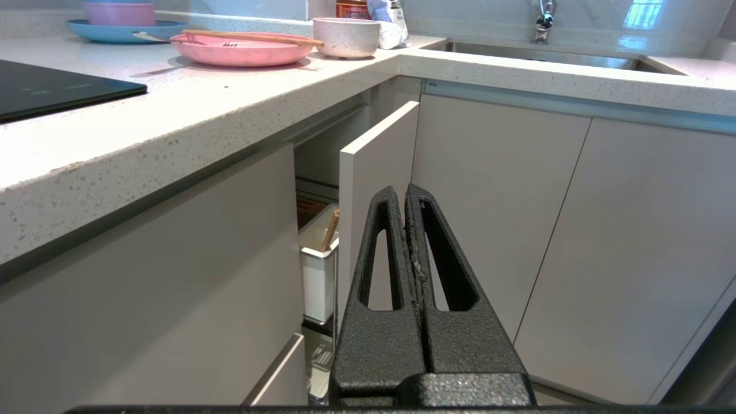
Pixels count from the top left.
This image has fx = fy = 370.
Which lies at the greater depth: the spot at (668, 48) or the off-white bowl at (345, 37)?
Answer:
The spot at (668, 48)
